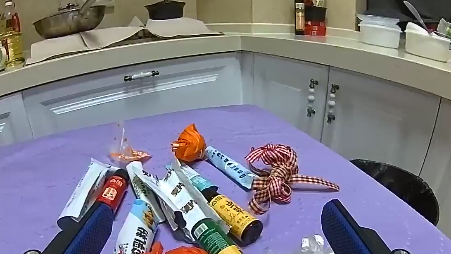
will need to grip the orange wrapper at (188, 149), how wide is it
about 43 mm

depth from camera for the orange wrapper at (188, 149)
about 307 mm

